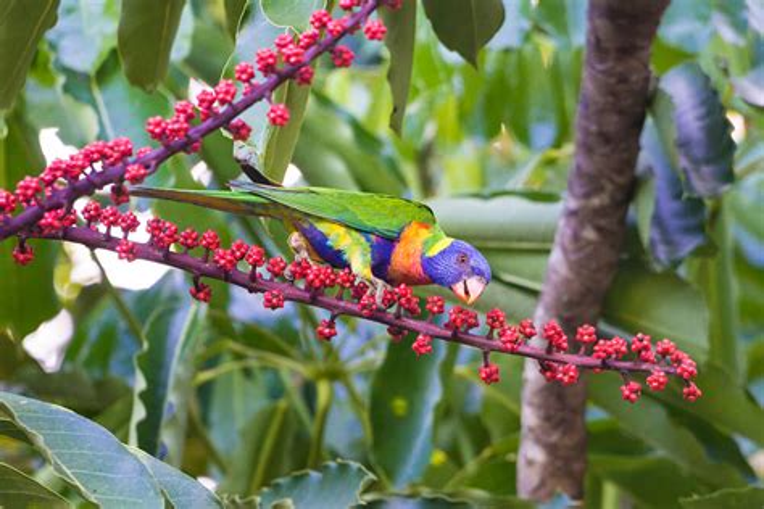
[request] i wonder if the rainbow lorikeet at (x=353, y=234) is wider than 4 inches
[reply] no
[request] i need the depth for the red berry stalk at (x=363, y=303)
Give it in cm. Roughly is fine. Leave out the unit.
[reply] 129
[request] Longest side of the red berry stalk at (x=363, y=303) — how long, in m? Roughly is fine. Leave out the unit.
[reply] 0.48
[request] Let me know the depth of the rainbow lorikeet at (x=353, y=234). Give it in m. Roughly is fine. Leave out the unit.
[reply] 1.42
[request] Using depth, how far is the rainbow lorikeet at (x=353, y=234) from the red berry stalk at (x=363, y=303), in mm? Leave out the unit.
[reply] 142
